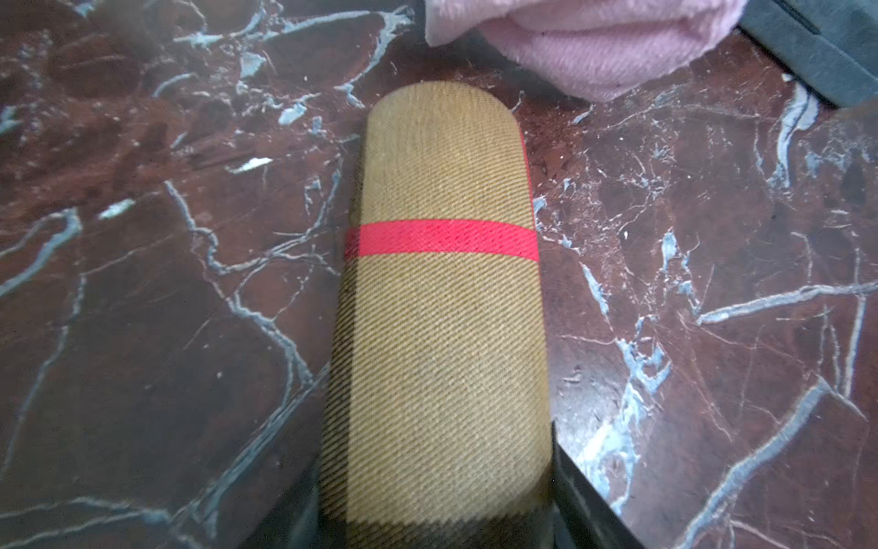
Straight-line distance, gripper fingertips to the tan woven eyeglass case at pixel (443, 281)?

Around 51 millimeters.

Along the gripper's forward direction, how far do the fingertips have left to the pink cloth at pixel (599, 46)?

Around 80 millimeters.

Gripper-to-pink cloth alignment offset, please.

62 millimeters right and 107 millimeters up.

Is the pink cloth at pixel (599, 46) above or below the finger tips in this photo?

Above.

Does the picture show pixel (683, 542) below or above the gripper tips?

Below.

